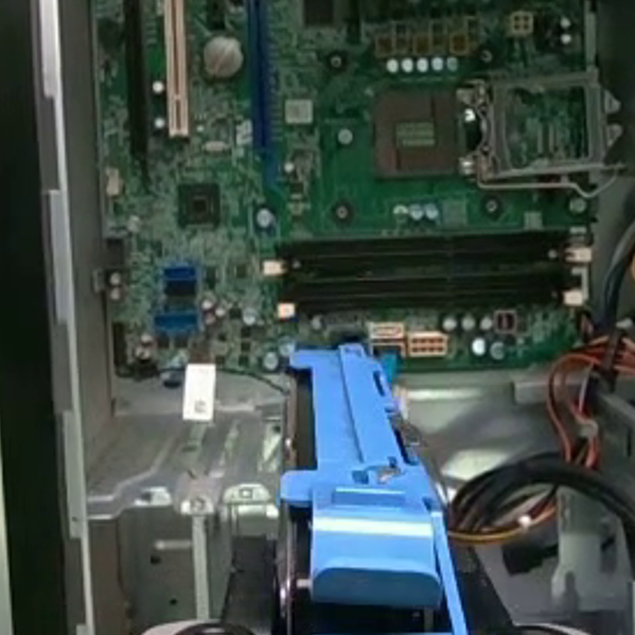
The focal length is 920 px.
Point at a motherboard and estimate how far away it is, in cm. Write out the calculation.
Location: (353, 144)
Opposite edges: (101, 135), (604, 115)
Size in pixels = sqrt((604 - 101)^2 + (135 - 115)^2) = 503 px
True size: about 24.6 cm
Distance from the camera = focal length * true size / size in pixels = 920 * 24.6 / 503 = 45.0 cm
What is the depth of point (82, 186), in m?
0.438
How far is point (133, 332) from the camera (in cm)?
46.5
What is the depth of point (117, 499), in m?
0.338
